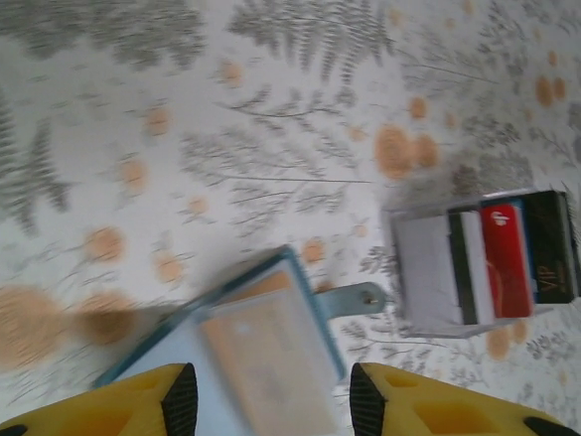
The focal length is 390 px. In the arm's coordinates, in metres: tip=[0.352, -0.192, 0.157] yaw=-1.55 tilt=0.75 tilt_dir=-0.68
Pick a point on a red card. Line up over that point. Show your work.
Red card: at (503, 220)
Where the gripper would land: (142, 324)
Error right in the picture ~ 0.248 m
Error up in the picture ~ 0.064 m
Picture right, in the arm's axes = (cos(yaw), sin(yaw)) = (cos(-1.55), sin(-1.55)) = (0.021, -1.000)
Picture up, in the arm's axes = (-sin(yaw), cos(yaw)) = (1.000, 0.021)
Move = error right * picture right + error up * picture up = 0.248 * (0.021, -1.000) + 0.064 * (1.000, 0.021) = (0.069, -0.247) m
Target = tip + move = (0.352, -0.192) + (0.069, -0.247) = (0.421, -0.439) m
Length of the move = sqrt(0.069**2 + (-0.247)**2) = 0.256 m
Lined up to begin with (within 0.02 m)? 0.256 >= 0.02, so no
